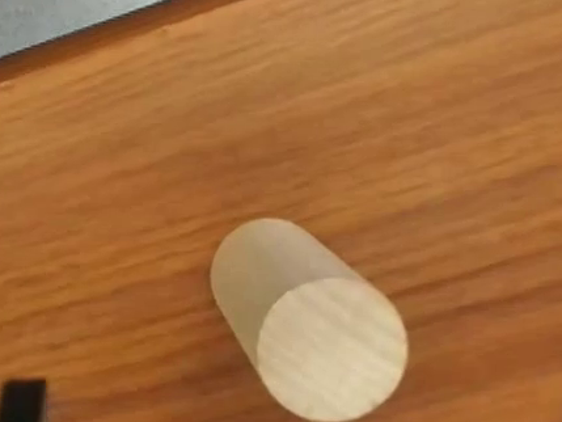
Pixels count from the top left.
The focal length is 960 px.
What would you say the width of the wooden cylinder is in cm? About 3.0 centimetres across.
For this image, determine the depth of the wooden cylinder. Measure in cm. Approximately 20.7 centimetres.
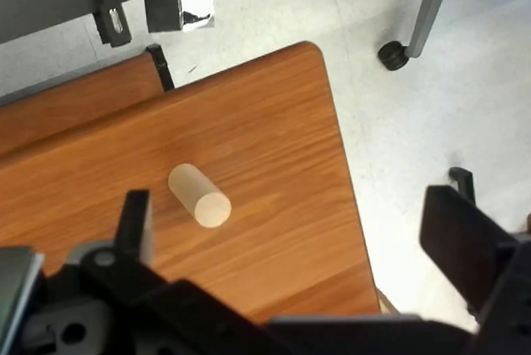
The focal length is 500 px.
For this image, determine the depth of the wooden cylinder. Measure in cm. Approximately 40.9 centimetres.
